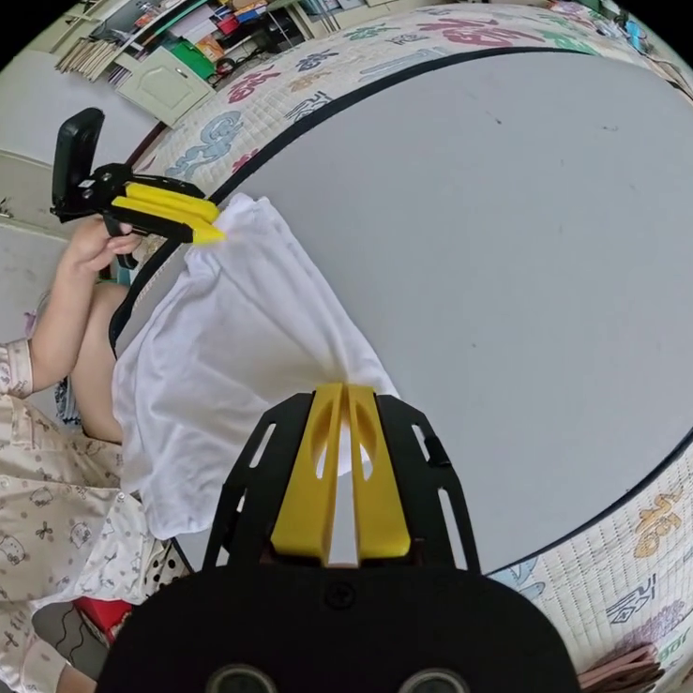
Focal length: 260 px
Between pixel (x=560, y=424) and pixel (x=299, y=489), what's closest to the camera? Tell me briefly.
Pixel (x=299, y=489) is the nearer one.
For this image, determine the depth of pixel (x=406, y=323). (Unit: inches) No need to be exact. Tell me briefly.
About 8 inches from the camera.
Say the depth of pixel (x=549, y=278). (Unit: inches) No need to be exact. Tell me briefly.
Close to 7 inches.
